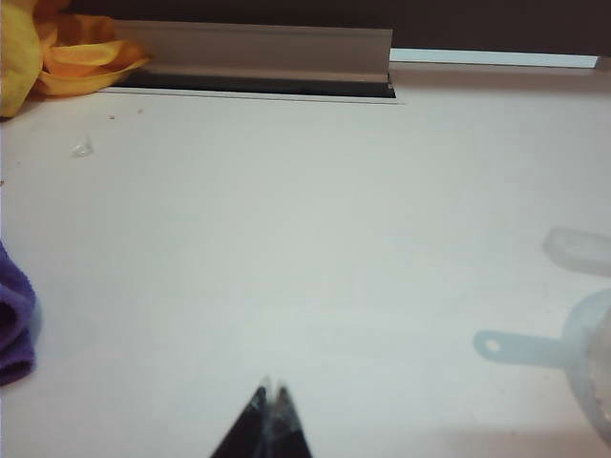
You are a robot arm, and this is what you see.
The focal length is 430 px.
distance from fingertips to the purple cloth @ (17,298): 0.197m.
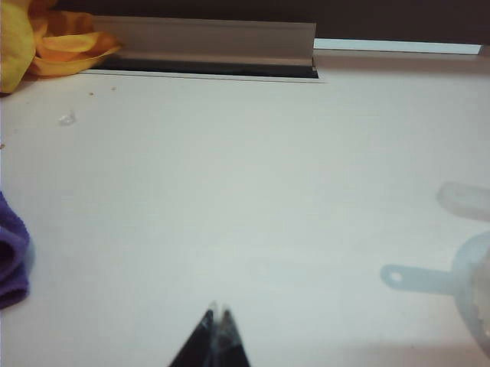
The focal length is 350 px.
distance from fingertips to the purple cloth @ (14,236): 0.197m.
